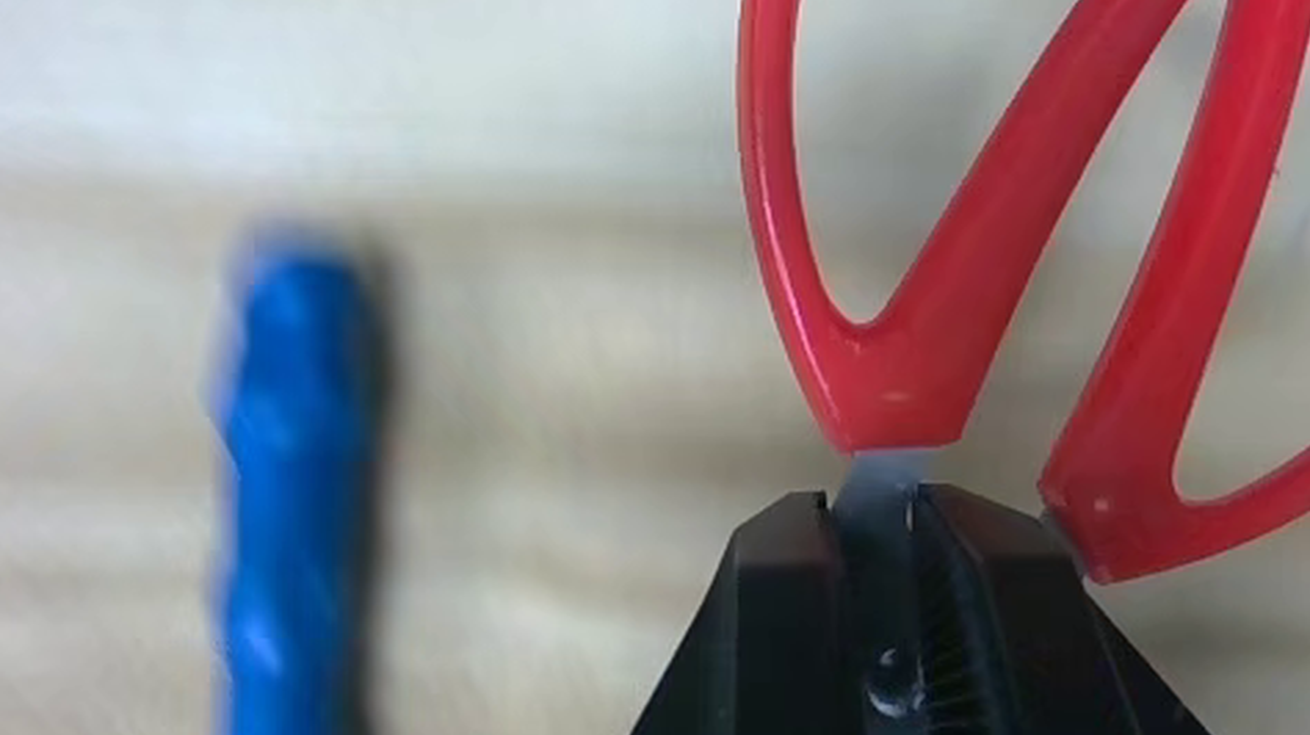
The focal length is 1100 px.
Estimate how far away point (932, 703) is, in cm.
8.3
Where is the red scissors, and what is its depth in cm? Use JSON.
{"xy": [891, 382], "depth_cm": 9.2}
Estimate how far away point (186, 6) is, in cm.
20.5
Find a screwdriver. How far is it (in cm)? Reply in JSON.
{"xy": [297, 415], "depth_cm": 16.6}
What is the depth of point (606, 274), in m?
0.19
